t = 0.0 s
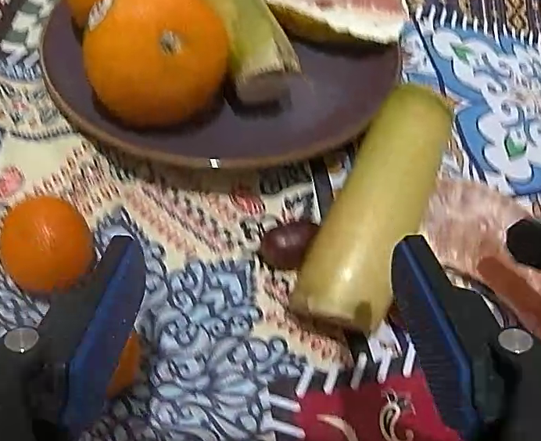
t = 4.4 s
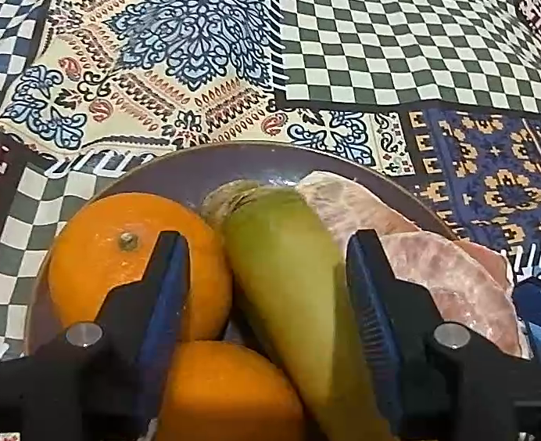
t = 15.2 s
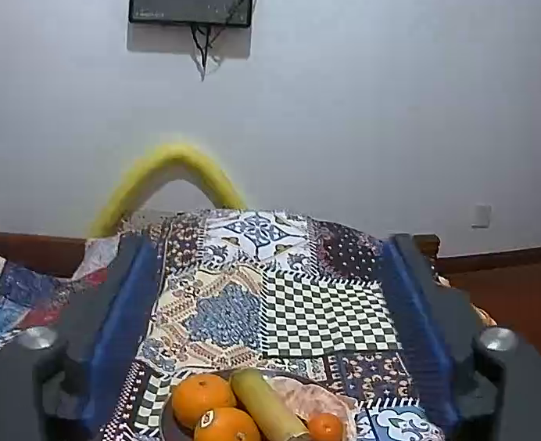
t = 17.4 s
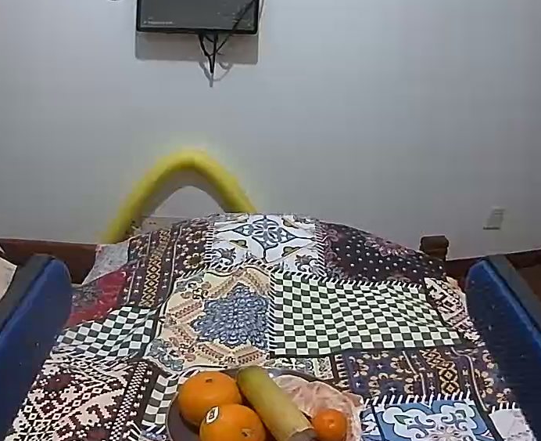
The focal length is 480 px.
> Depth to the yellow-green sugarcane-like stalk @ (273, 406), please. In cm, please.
about 43.1 cm
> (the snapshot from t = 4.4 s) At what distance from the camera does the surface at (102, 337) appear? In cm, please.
about 8.1 cm
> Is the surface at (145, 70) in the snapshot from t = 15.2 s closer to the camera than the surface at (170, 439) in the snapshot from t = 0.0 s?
no
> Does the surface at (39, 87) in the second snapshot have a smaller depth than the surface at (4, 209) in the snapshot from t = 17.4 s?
yes
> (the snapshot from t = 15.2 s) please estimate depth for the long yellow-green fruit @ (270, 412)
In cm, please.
about 42.4 cm
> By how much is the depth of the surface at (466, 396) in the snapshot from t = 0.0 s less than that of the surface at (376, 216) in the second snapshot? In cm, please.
14.4 cm
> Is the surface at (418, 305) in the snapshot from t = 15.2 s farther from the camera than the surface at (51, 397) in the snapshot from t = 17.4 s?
no
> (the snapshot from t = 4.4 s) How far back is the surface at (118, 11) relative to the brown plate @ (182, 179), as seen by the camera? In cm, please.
about 8.2 cm
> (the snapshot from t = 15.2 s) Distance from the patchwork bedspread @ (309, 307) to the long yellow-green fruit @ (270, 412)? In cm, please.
about 32.3 cm
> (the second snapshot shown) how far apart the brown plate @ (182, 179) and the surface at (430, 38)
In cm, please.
about 23.0 cm
